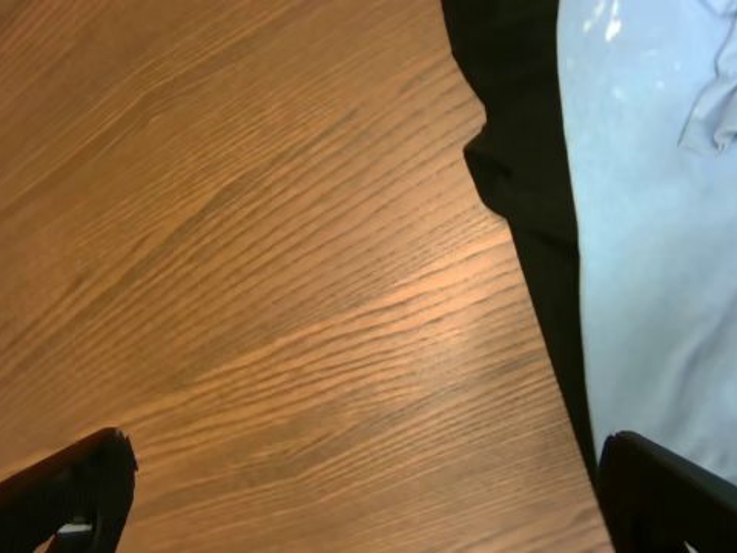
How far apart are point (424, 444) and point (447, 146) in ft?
0.62

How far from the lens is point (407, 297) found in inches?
12.67

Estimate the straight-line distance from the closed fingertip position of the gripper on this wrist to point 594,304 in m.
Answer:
0.21

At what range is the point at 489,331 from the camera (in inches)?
12.01

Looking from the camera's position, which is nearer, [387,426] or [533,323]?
[533,323]

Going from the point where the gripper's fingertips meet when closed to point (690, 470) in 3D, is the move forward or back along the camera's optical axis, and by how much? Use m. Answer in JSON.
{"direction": "back", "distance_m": 0.021}

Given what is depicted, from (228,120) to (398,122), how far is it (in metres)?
0.13

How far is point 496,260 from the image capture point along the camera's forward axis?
0.997 feet

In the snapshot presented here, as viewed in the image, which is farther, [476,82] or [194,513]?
[194,513]

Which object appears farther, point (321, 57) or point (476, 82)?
point (321, 57)

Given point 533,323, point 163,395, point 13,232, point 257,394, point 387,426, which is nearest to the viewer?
point 533,323

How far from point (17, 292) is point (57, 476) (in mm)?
449

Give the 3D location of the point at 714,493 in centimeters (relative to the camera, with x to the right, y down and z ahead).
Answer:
(4.7, 2.9, 6.7)

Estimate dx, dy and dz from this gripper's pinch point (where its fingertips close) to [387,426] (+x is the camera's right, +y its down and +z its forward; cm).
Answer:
(1.3, 6.3, 23.1)

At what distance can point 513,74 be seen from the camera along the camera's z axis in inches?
11.17

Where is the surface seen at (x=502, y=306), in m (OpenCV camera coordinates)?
(0.081, 0.018, 0.302)

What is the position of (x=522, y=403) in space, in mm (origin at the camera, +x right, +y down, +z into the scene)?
(92, 76, 299)

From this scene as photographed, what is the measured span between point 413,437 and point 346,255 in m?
0.13

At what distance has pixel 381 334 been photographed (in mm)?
328

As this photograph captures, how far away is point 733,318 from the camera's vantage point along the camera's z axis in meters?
0.25

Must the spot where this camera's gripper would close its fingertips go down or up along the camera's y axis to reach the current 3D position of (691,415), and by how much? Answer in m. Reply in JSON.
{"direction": "down", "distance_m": 0.037}

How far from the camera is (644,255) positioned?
25.9 centimetres

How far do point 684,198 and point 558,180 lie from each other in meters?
0.06

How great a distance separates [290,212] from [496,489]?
0.22m

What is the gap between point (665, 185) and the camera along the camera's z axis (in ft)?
0.84

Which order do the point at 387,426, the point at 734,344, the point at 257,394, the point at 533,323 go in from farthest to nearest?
the point at 257,394
the point at 387,426
the point at 533,323
the point at 734,344

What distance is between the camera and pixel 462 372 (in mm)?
310
